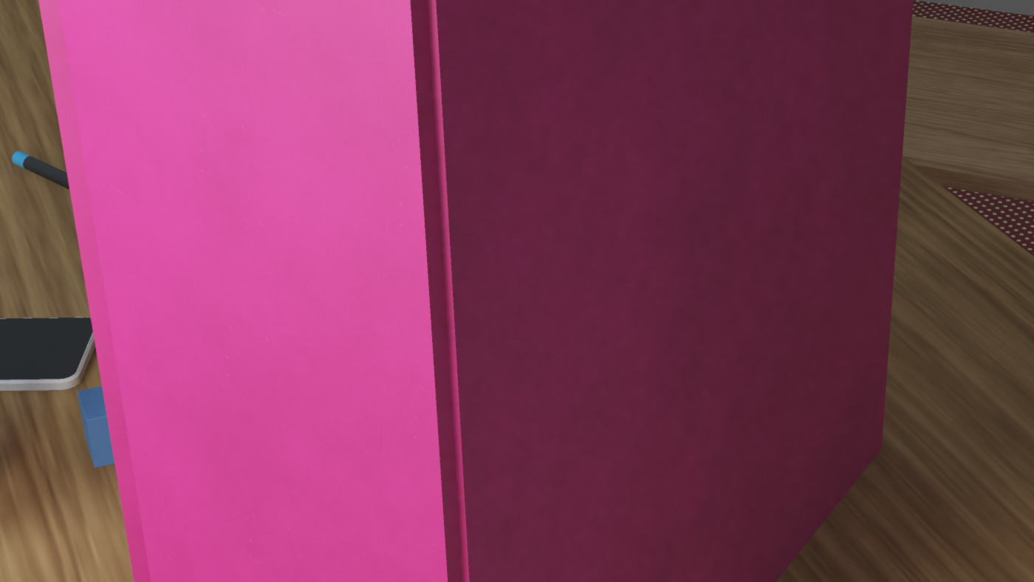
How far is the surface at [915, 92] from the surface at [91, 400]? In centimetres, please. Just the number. 148.3
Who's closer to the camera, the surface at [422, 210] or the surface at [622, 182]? surface at [422, 210]
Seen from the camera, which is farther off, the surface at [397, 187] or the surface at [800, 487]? surface at [800, 487]
